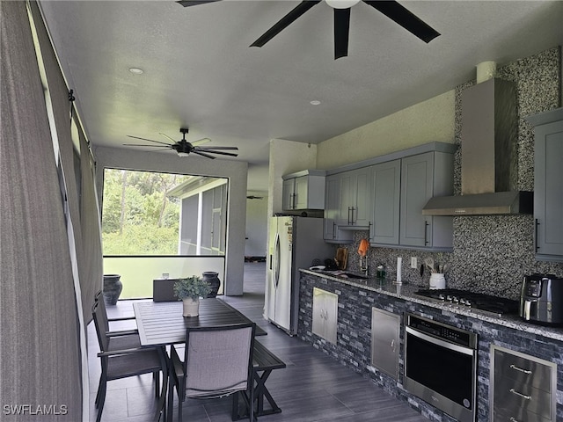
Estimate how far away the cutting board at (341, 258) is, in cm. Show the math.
Edge pixels: (343, 247), (340, 269)
Actual span ≈ 34.1 cm
Span in pixels = √((343 - 340)² + (269 - 247)²) = 22 px
Focal length ≈ 370 px
Distance from the camera = focal length × actual span / span in pixels = 370 × 34.1 / 22 = 573.5 cm
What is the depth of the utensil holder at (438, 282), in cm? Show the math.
Edge pixels: (437, 272), (437, 289)
Actual span ≈ 17.2 cm
Span in pixels = 289 - 272 = 17 px
Distance from the camera = focal length × actual span / span in pixels = 370 × 17.2 / 17 = 374.4 cm
